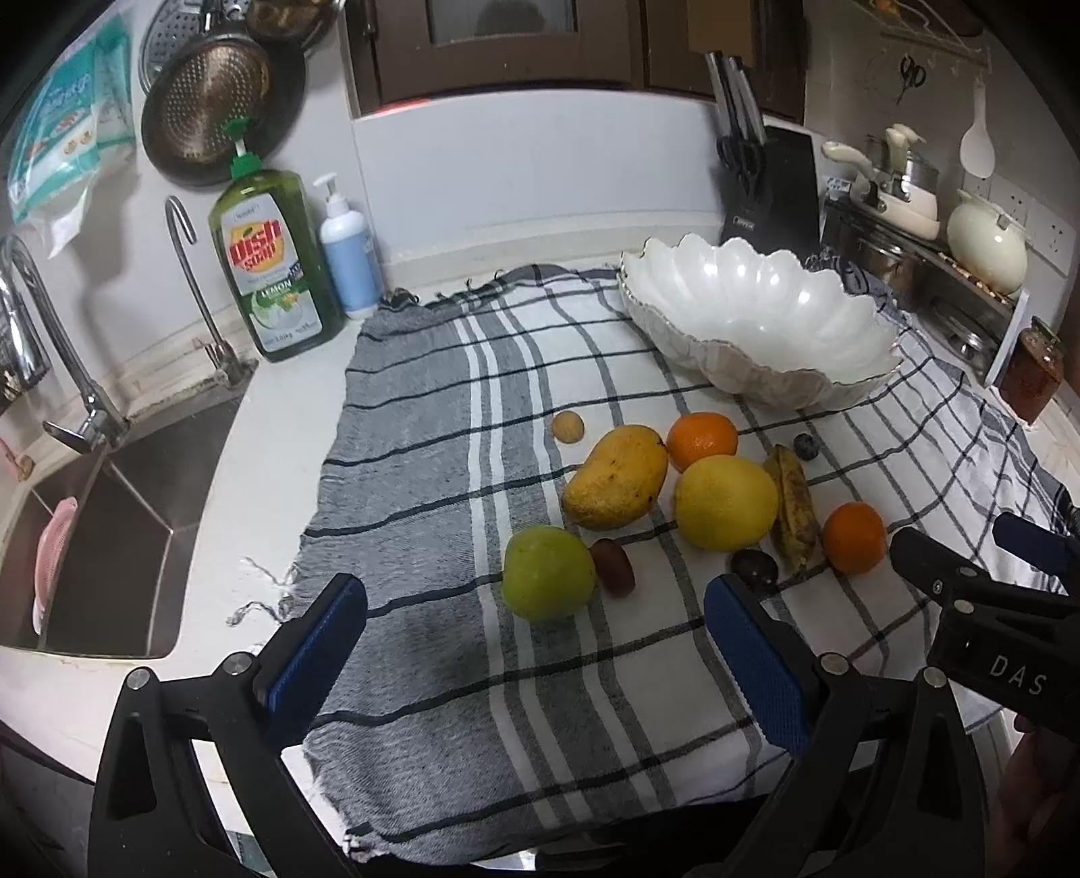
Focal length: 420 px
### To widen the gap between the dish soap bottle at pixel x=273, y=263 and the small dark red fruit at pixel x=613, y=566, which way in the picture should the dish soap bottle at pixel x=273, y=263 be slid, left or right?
left

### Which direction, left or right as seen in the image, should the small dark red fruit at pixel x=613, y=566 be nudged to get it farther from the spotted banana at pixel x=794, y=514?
left

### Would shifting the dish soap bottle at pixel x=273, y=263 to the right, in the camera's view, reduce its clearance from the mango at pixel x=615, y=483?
yes

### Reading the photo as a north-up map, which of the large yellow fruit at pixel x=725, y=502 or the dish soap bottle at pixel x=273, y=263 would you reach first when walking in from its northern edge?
the dish soap bottle

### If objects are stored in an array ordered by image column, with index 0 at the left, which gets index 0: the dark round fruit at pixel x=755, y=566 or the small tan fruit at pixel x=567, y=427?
the small tan fruit

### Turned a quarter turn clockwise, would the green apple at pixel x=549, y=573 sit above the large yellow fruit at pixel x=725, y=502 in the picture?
yes

